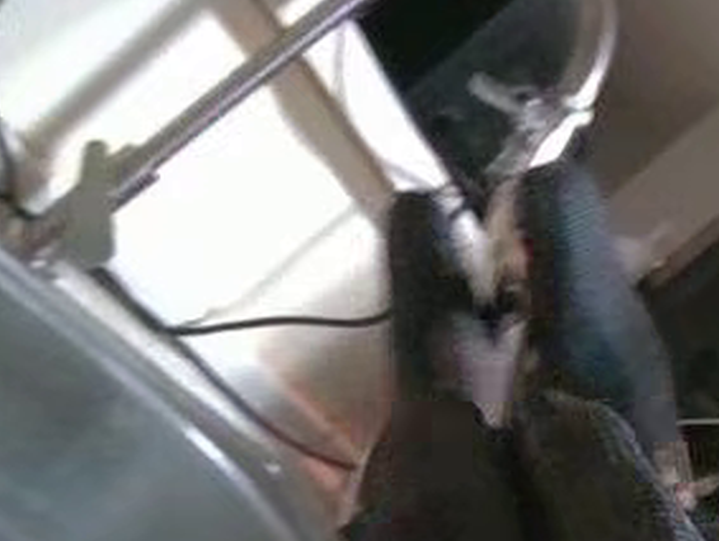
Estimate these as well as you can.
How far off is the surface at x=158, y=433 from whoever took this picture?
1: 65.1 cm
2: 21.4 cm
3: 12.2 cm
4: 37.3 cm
1
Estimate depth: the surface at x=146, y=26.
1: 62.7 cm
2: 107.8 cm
1
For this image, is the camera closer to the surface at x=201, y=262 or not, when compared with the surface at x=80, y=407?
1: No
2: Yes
1
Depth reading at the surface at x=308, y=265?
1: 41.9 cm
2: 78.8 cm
2
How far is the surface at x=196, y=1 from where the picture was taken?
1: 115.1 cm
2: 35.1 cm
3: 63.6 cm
3
